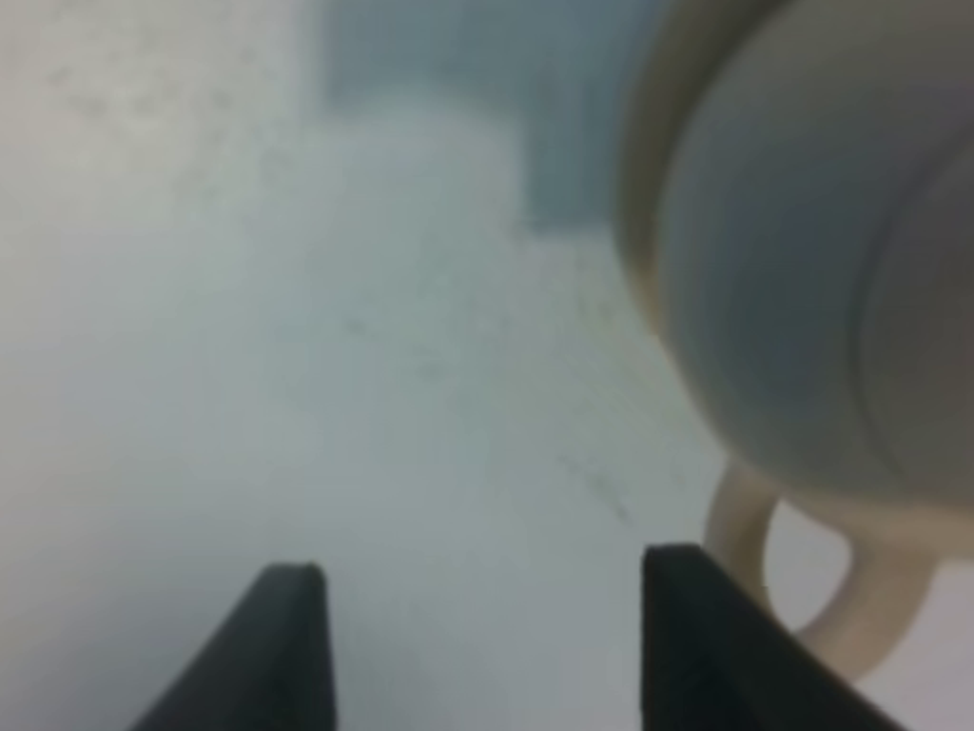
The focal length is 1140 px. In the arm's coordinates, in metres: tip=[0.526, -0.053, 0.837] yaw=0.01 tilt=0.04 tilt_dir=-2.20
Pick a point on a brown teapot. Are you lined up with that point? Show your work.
Brown teapot: at (826, 237)
Spot straight below the gripper: (458, 280)
Error right in the image ≈ 0.045 m
Error up in the image ≈ 0.027 m
Image right, in the arm's axes = (cos(yaw), sin(yaw)) = (cos(0.01), sin(0.01)) = (1.000, 0.010)
Image up, in the arm's axes = (-sin(yaw), cos(yaw)) = (-0.010, 1.000)
Move = error right × image right + error up × image up = 0.045 × (1.000, 0.010) + 0.027 × (-0.010, 1.000) = (0.045, 0.027) m
Goal = tip + move = (0.526, -0.053) + (0.045, 0.027) = (0.571, -0.026) m
Length of the move = √(0.045² + 0.027²) = 0.052 m
Lined up (within 0.02 m)? 0.052 ≥ 0.02, so no
